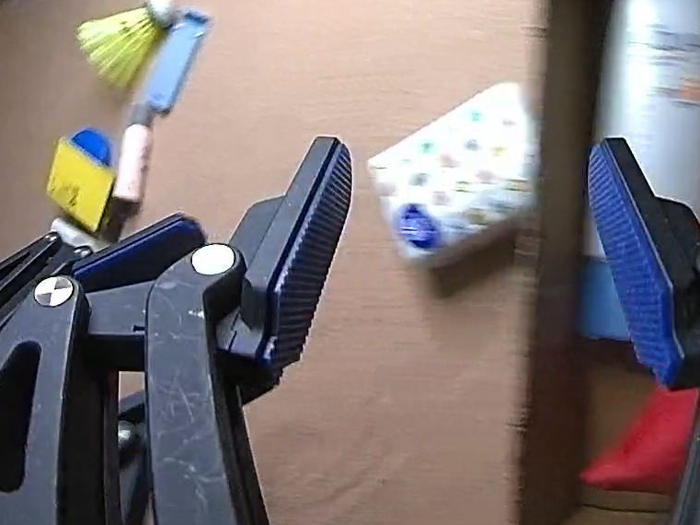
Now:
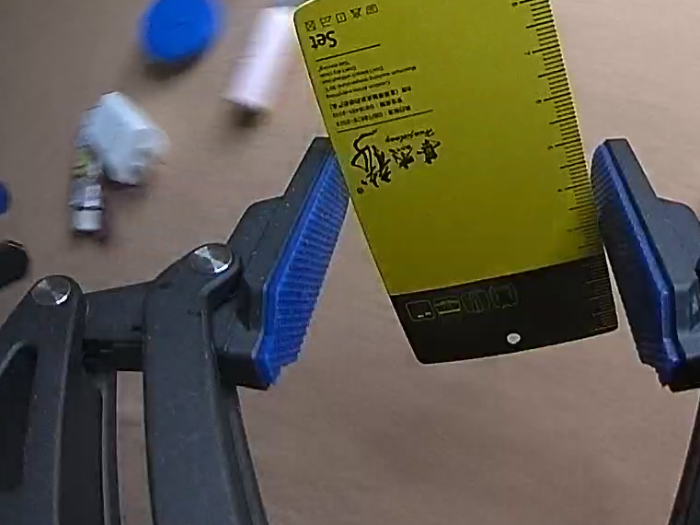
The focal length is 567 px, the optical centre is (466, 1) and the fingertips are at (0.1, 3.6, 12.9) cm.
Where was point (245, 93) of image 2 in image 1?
[122, 190]
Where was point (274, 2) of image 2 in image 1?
[132, 123]
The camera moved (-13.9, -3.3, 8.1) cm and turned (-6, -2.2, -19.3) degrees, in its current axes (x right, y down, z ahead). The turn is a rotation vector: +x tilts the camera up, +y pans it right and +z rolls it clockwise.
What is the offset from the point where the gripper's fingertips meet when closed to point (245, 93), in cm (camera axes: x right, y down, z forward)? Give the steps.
Match in image 1: (122, 190)
Lens distortion: too large to triangulate
Estimated depth ≈ 25.7 cm
Right of the camera ≈ -10.7 cm
Down from the camera ≈ 4.5 cm
From the fingertips = (right, down, depth) - fingertips = (-10.7, 4.5, 25.7) - (0.1, 3.6, 12.9) = (-10.8, 0.9, 12.8) cm
Would closing now pinch that exact spot? no
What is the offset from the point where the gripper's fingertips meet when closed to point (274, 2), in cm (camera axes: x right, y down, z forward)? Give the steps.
Match in image 1: (132, 123)
Lens distortion: too large to triangulate
Estimated depth ≈ 28.3 cm
Right of the camera ≈ -10.0 cm
Down from the camera ≈ 0.1 cm
From the fingertips = (right, down, depth) - fingertips = (-10.0, 0.1, 28.3) - (0.1, 3.6, 12.9) = (-10.1, -3.5, 15.4) cm
Would closing now pinch that exact spot? no
